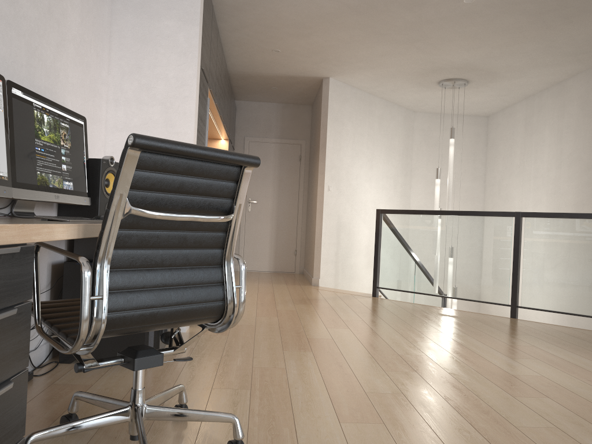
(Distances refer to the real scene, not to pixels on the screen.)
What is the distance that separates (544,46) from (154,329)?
5.11 m

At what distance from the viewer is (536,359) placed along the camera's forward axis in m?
3.23

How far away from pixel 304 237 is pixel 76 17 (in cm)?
565

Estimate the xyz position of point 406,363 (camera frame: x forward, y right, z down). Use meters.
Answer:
(2.99, 0.65, 0.83)

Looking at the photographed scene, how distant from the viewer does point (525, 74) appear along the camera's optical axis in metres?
6.12

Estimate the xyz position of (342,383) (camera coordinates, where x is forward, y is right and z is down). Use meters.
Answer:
(2.56, 0.23, 0.80)

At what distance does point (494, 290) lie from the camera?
496 centimetres

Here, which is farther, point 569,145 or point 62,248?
point 569,145

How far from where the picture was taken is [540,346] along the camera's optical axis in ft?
12.0

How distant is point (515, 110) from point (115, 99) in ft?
19.7

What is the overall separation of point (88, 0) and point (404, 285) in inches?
159

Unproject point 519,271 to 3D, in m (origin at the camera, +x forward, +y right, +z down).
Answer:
(4.82, 2.10, 0.46)

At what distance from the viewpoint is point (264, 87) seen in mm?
7268

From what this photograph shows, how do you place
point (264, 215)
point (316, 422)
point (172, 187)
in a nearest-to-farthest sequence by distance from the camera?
point (172, 187) → point (316, 422) → point (264, 215)

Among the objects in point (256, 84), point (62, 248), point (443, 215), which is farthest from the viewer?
point (256, 84)

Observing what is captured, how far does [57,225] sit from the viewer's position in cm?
128

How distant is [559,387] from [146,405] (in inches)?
83.8

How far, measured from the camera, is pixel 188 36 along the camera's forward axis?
354 cm

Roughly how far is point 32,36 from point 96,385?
1.63m

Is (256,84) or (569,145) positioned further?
(256,84)

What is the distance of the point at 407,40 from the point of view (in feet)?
17.1

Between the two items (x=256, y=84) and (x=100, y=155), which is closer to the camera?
(x=100, y=155)

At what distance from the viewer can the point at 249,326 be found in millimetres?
3819
